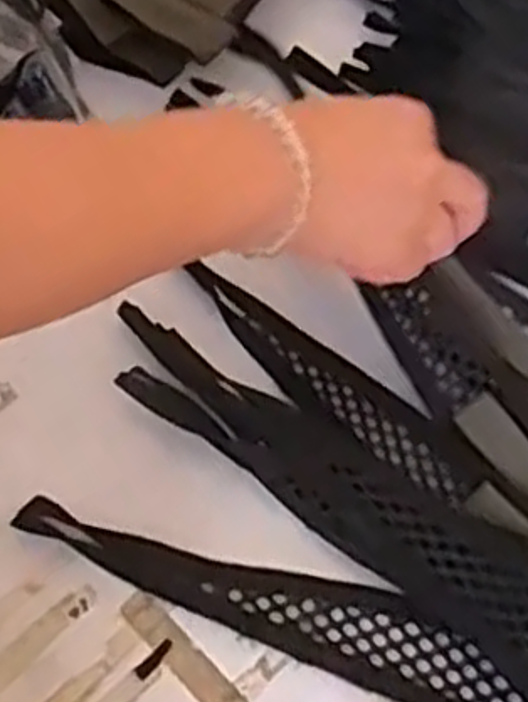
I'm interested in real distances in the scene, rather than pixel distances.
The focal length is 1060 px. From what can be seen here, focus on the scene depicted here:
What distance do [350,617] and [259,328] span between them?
14.3cm

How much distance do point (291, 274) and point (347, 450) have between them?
0.09 m

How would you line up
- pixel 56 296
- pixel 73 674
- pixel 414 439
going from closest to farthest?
pixel 56 296
pixel 73 674
pixel 414 439

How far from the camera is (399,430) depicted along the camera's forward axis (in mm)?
523

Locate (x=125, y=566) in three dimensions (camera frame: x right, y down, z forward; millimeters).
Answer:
(-63, 95, 491)

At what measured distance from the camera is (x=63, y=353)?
53.4 cm

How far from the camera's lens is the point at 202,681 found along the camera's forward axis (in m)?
0.47

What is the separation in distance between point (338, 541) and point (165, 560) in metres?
0.08

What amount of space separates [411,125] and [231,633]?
0.23 metres

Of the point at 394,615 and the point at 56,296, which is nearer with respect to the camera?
the point at 56,296

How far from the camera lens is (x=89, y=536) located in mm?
492

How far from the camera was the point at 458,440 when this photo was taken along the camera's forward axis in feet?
1.69

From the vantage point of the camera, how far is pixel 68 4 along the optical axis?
24.00 inches

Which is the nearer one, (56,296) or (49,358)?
(56,296)

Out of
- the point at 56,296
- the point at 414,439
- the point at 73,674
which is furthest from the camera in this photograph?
the point at 414,439

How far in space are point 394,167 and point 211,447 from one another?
0.533 feet

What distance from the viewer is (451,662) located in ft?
1.59

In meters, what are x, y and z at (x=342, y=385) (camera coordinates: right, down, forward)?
(0.037, 0.015, 0.535)

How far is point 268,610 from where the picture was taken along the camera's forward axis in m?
0.49

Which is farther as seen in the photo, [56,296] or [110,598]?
[110,598]

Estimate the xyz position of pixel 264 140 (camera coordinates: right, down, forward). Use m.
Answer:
(0.001, -0.079, 0.393)

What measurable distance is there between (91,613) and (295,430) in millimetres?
120

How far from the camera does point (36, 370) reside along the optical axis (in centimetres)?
53.2
